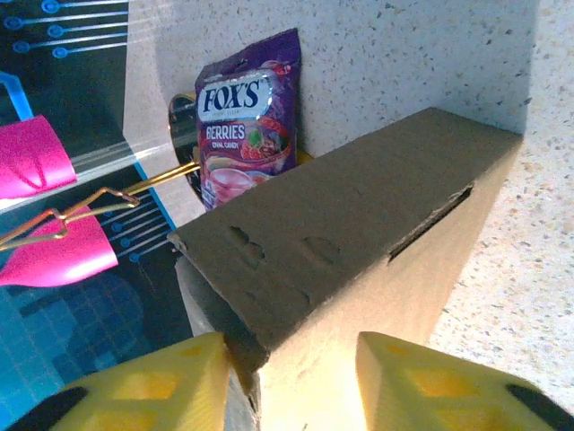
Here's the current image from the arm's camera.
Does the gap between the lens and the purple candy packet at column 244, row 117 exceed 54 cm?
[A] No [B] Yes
A

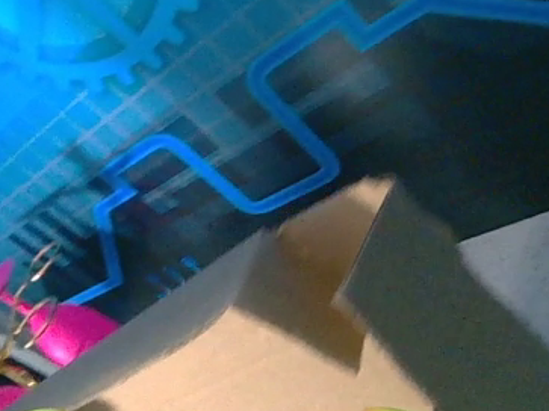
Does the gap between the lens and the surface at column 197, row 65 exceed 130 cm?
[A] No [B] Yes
A

